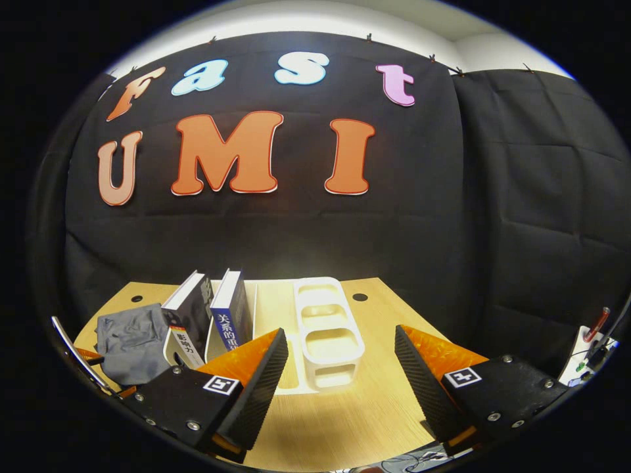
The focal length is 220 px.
Operator: What's the distance to point (x=478, y=139) from the camera position?
Robot: Approximately 613 mm
Operator: What's the camera depth reading for point (x=378, y=185)?
Robot: Approximately 702 mm
Operator: Estimate the distance that separates point (x=378, y=185) and point (x=183, y=326).
Robot: Approximately 720 mm
Operator: Verify: point (x=328, y=120) has smaller depth from the camera than point (x=294, y=385). (Y/N)
Robot: N
Operator: How far away does point (x=488, y=181) sit from the point where this was shot?
Robot: Approximately 635 mm
Operator: Guess how far point (x=352, y=240) is from the lens.
Robot: Approximately 758 mm
Operator: Between point (x=478, y=139) and point (x=488, y=181), what's the distance?
Robot: Approximately 221 mm
